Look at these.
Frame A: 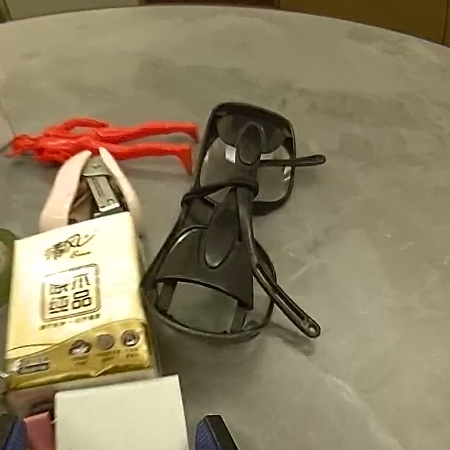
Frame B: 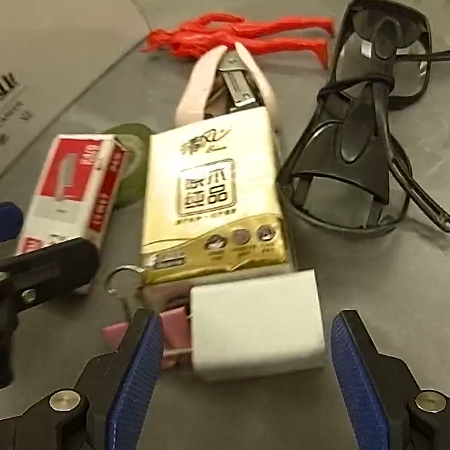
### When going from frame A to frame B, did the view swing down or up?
down

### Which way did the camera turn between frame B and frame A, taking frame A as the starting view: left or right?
left

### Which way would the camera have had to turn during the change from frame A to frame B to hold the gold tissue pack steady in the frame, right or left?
right

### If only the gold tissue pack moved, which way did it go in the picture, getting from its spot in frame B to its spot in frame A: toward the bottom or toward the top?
toward the bottom

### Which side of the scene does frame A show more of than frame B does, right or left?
right

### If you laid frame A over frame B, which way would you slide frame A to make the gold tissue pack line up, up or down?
up

